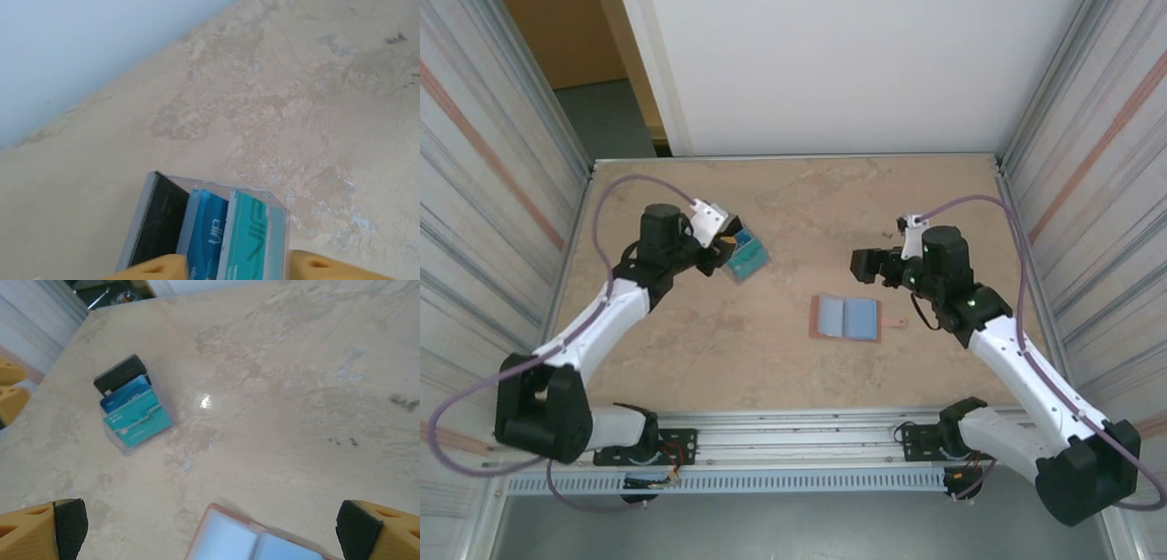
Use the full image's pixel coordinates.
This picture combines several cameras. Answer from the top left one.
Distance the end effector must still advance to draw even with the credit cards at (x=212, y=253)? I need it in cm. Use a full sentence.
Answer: The forward offset of the credit cards at (x=212, y=253) from the gripper's fingertips along the gripper's axis is 10.9 cm.
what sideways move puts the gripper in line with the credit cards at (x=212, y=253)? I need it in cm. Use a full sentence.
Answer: The arm's lateral step to align the jaws with the credit cards at (x=212, y=253) is 1.7 cm left.
